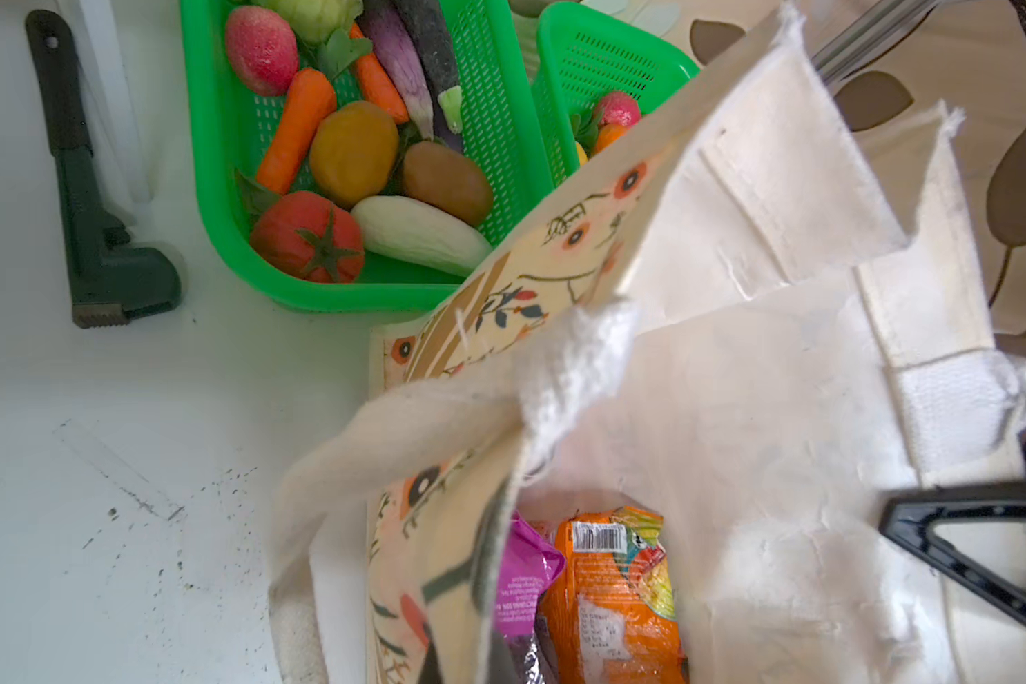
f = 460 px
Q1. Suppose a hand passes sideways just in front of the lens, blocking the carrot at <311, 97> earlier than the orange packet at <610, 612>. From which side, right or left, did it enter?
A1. left

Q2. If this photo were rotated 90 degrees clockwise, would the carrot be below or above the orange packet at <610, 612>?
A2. above

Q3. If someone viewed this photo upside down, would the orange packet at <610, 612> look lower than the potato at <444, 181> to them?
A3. no

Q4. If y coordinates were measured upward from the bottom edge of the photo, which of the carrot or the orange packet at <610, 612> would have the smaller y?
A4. the orange packet

